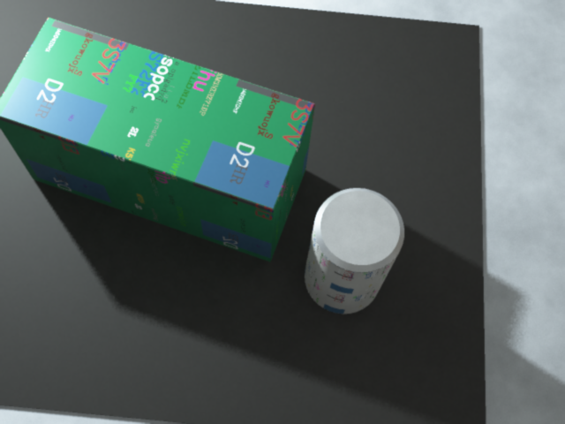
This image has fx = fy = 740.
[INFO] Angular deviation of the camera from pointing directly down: 23 deg
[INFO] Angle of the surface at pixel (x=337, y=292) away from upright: 0 deg
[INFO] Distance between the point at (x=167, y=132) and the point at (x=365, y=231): 0.17 meters
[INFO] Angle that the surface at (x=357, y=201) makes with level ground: 0 deg
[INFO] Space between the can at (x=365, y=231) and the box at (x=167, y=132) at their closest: 0.03 meters
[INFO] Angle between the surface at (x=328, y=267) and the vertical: 0 deg
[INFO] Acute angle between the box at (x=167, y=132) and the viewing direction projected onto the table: 75 deg
